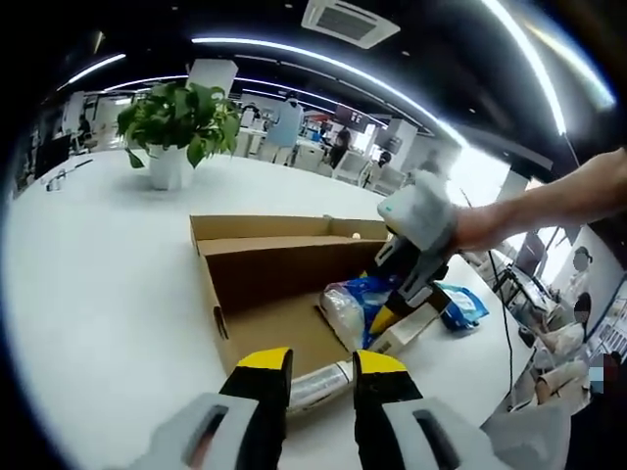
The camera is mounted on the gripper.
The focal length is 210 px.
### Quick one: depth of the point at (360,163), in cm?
approximately 255.3 centimetres

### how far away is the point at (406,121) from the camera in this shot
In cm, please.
approximately 436.8 centimetres

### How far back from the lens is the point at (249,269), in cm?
approximately 21.3 centimetres

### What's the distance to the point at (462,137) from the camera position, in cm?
approximately 346.7 centimetres

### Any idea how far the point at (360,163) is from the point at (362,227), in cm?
approximately 249.9 centimetres

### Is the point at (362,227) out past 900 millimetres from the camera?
no

